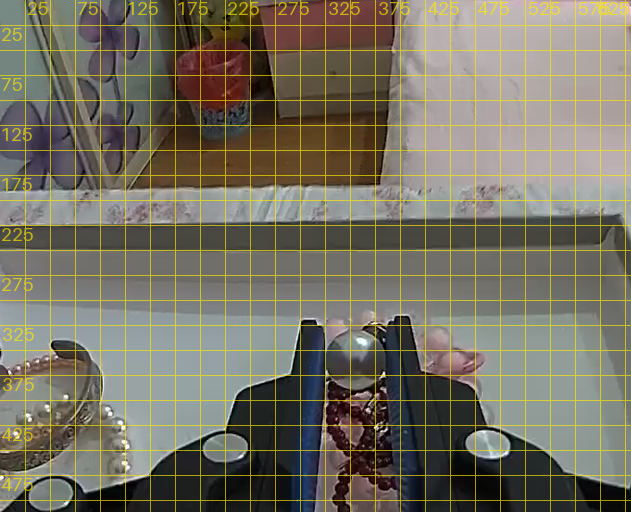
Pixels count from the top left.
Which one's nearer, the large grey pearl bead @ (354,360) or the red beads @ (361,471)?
the large grey pearl bead
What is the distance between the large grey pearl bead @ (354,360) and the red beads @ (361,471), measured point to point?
2.6 inches
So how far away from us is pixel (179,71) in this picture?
73.0 inches
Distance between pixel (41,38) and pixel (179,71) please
23.2 inches
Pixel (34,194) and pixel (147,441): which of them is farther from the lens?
pixel (34,194)
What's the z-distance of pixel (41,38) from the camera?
52.8 inches
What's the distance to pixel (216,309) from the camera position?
10.2 inches
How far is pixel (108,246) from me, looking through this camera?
10.8 inches
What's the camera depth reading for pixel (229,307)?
10.1 inches
